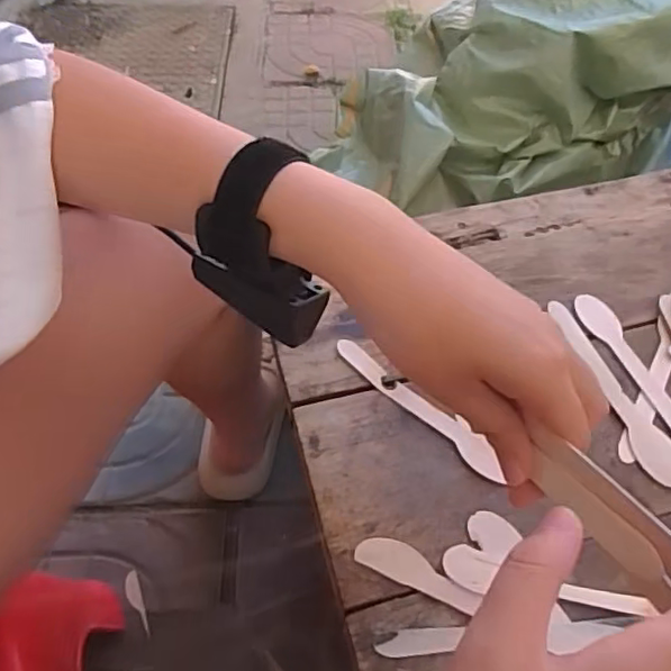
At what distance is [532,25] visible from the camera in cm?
62.6

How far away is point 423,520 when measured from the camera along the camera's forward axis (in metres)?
0.394

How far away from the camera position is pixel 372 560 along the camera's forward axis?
0.375 m

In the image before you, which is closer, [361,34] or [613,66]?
[613,66]

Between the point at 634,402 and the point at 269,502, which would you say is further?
the point at 269,502

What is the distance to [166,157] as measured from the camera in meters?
0.310

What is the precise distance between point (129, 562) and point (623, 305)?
61.5cm

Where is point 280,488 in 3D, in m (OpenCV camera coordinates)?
(-0.069, 0.194, 0.833)

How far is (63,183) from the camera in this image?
0.316 meters

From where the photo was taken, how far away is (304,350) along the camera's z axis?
1.540 feet

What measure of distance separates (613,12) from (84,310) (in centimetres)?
56.7

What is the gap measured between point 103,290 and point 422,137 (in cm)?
36.3

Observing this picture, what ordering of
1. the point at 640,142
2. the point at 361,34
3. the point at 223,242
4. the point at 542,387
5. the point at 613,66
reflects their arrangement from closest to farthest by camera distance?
the point at 542,387 → the point at 223,242 → the point at 613,66 → the point at 640,142 → the point at 361,34

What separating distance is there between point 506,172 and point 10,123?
1.664 ft

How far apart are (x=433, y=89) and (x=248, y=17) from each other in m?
1.140

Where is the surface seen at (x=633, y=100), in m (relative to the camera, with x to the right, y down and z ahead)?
(0.339, -0.268, 0.714)

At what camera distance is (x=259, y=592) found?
2.499ft

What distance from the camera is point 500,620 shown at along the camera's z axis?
0.632ft

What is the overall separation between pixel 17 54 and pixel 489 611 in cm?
29.3

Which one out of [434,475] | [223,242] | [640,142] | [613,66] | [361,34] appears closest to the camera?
[223,242]

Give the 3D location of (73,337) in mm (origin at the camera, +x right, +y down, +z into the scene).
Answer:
(-180, 1, 451)

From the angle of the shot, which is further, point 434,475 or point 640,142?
point 640,142

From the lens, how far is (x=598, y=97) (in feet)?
2.298
